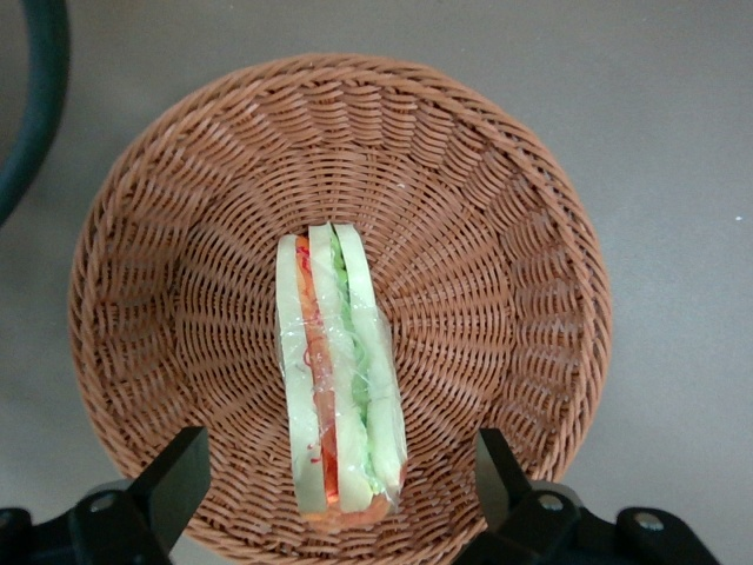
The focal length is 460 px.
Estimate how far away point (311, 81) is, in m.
0.229
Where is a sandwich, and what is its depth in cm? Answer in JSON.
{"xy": [338, 381], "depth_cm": 20.4}
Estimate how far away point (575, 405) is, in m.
0.238
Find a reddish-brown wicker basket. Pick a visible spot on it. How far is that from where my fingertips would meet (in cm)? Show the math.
Where the fingertips would meet: pixel (345, 434), depth ≈ 16.3 cm
Reddish-brown wicker basket: pixel (506, 236), depth ≈ 27.0 cm
Forward = object depth − fingertip depth = 27.0 − 16.3 = 10.7 cm
Right of the fingertips ≈ 8.7 cm
Down from the fingertips ≈ -8.4 cm
Total distance = √(forward² + right² + down²) = √(10.7² + 8.7² + (-8.4)²) = 16.1 cm
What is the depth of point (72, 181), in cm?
29.2
